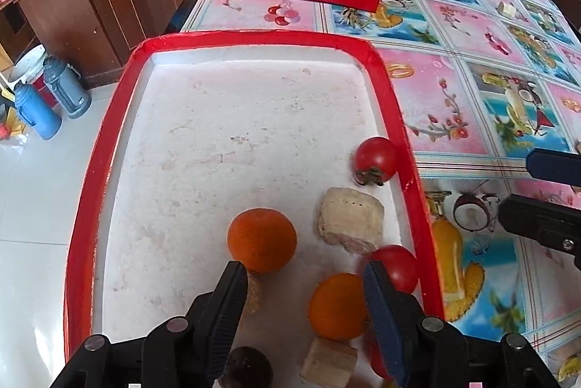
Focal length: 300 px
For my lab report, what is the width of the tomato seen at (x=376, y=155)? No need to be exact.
3 centimeters.
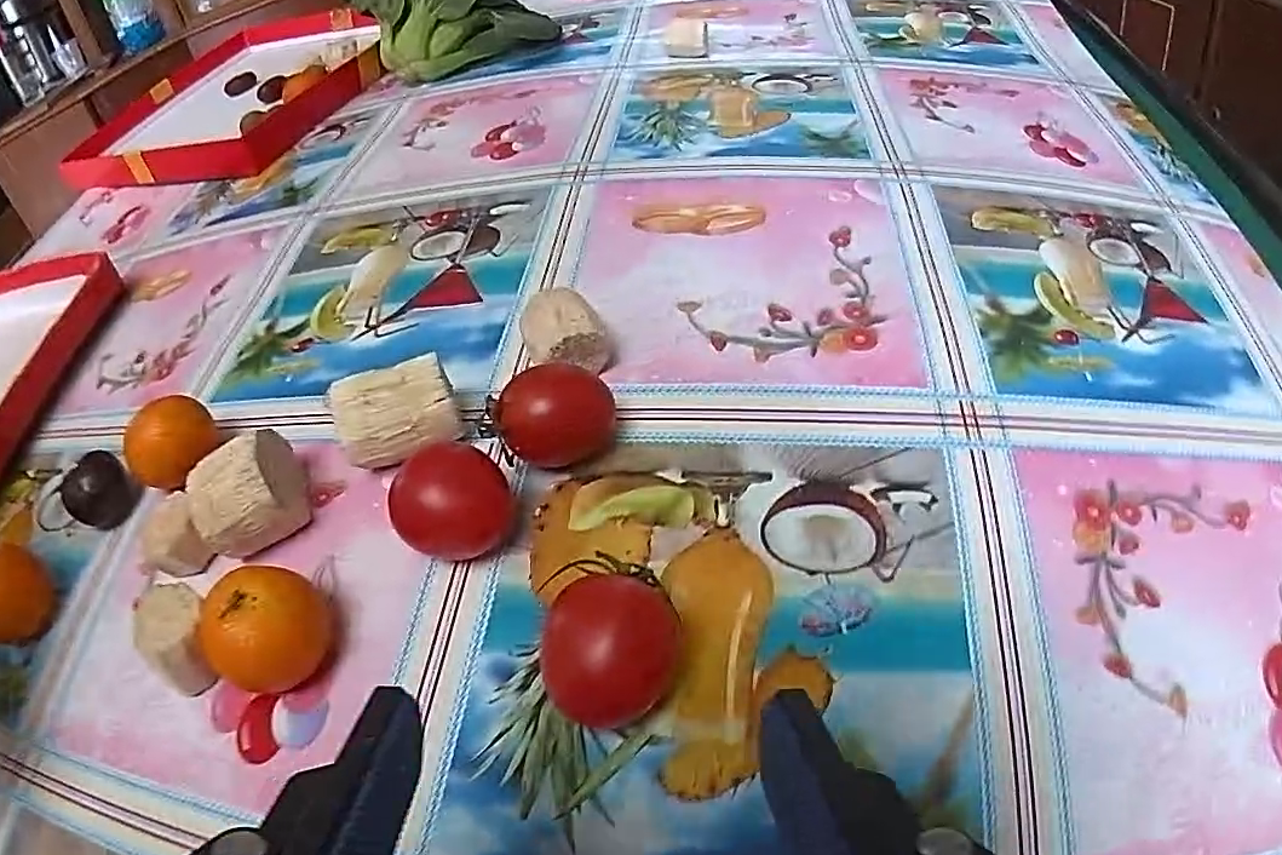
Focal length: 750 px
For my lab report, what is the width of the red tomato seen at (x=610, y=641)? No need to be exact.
3 centimeters.
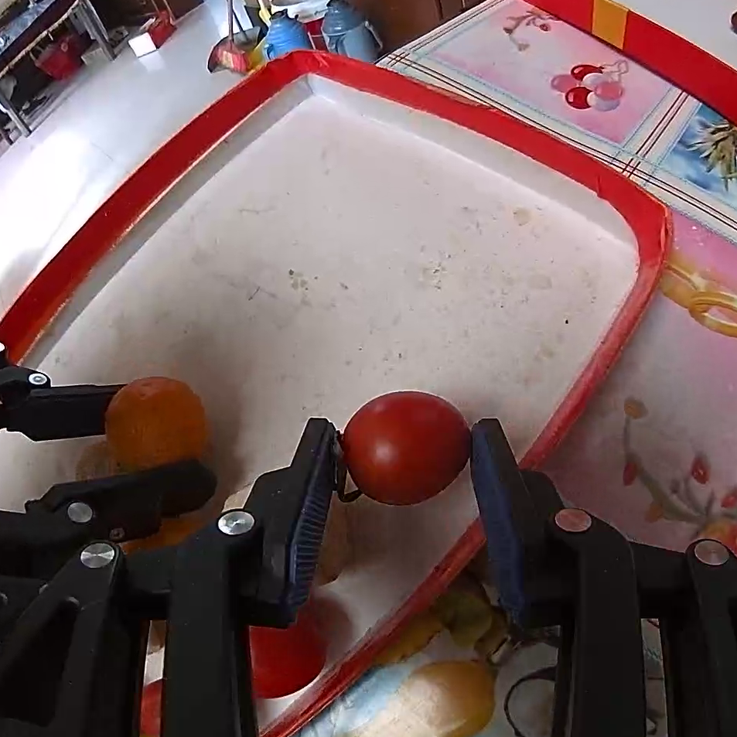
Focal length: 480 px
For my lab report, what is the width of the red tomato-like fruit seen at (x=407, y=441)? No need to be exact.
3 centimeters.
